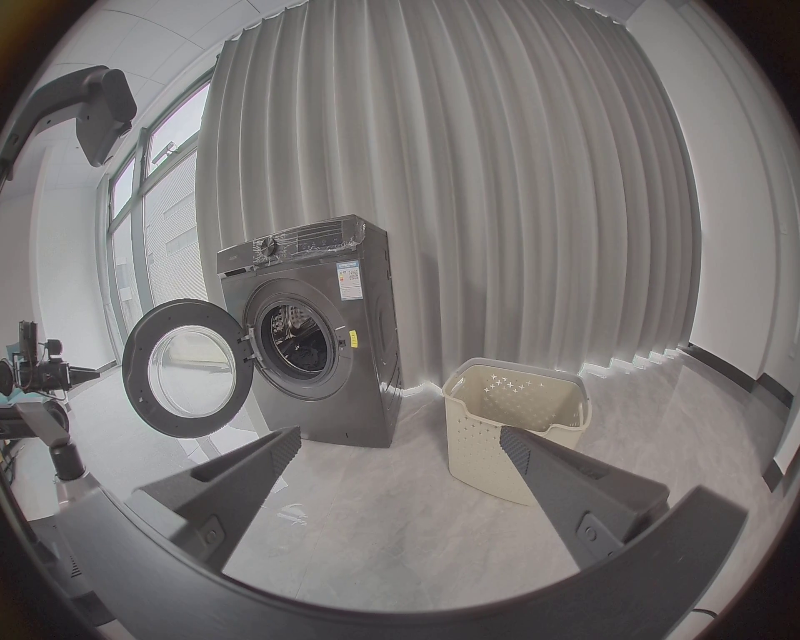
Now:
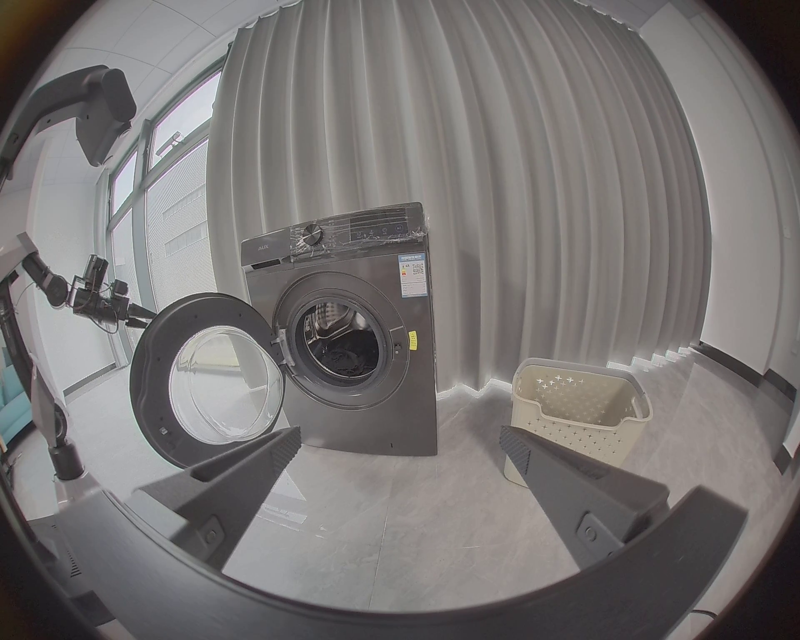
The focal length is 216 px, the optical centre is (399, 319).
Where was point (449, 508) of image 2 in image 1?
[391, 497]
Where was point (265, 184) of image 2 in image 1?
[245, 195]
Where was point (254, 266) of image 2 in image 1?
[227, 274]
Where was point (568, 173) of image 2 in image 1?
[533, 172]
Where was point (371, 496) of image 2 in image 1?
[324, 480]
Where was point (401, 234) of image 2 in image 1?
[336, 245]
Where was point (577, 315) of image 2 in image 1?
[545, 315]
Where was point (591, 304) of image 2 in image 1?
[560, 305]
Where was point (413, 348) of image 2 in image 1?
[354, 346]
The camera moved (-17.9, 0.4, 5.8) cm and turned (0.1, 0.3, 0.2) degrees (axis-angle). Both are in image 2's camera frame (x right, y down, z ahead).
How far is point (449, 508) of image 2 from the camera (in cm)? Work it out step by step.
In image 1: (391, 497)
Lens distortion: too large to triangulate
Estimated depth ≈ 51.3 cm
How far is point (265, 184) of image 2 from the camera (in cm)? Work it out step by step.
In image 1: (245, 195)
Lens distortion: too large to triangulate
Estimated depth ≈ 88.1 cm
